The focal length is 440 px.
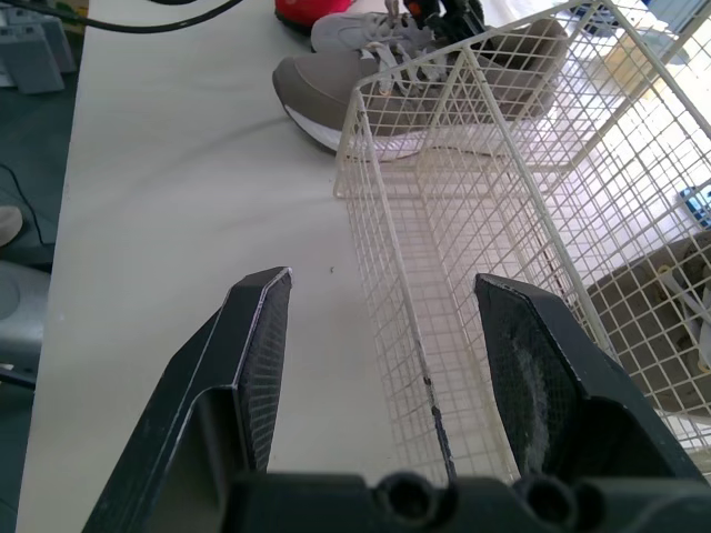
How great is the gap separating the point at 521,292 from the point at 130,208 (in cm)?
31.8

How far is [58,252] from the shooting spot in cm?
29.5

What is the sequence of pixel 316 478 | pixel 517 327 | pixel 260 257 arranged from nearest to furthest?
pixel 316 478 < pixel 517 327 < pixel 260 257

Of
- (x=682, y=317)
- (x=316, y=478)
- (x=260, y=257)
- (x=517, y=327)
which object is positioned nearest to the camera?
(x=316, y=478)

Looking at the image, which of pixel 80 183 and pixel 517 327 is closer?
pixel 517 327

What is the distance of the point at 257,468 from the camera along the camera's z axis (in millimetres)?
68

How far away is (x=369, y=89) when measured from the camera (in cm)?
29.0

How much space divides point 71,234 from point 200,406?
305 millimetres

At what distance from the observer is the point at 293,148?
37.5 centimetres

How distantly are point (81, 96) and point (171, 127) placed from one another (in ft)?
0.274

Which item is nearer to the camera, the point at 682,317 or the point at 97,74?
the point at 682,317

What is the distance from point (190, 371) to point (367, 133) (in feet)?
0.713

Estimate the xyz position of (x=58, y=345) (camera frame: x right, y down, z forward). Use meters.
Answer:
(-0.186, 0.051, 0.266)

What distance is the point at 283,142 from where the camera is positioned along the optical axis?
376mm

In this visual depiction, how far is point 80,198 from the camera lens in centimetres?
31.8

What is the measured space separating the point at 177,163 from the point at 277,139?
0.086m

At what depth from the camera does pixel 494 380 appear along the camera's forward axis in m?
0.088

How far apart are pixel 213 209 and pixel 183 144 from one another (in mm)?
71

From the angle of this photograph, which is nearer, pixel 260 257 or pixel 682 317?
pixel 682 317

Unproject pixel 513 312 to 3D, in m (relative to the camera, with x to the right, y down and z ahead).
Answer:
(0.029, 0.009, 0.079)

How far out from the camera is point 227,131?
1.222 feet

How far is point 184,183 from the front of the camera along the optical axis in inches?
13.38

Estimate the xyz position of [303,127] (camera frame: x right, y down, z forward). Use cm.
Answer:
(-4.4, -11.3, 35.8)
